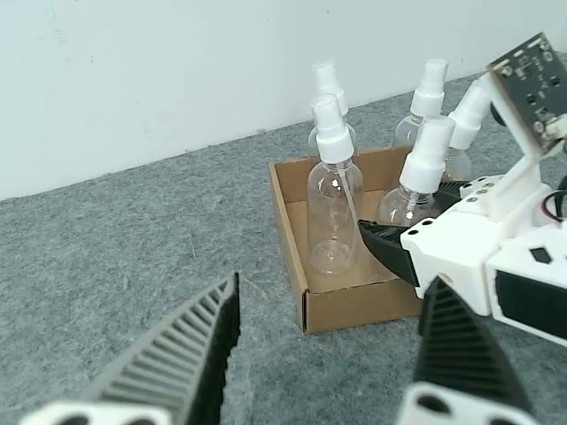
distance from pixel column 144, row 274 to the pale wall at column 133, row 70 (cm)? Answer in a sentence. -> Taking depth into account, pixel column 144, row 274 and the pale wall at column 133, row 70 are 22.1 cm apart.
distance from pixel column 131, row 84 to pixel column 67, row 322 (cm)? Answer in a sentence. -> Taking depth into account, pixel column 131, row 84 and pixel column 67, row 322 are 25.4 cm apart.
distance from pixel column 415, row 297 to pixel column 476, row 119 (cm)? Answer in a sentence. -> Taking depth into account, pixel column 415, row 297 and pixel column 476, row 119 are 12.8 cm apart.
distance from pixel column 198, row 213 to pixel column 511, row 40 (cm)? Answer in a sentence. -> Taking depth into account, pixel column 198, row 213 and pixel column 511, row 40 are 55.4 cm apart.
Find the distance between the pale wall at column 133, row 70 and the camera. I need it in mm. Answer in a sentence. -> From where the picture was taken, the pale wall at column 133, row 70 is about 425 mm away.
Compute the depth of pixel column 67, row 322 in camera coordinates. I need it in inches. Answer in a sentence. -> From where the picture was taken, pixel column 67, row 322 is about 12.4 in away.
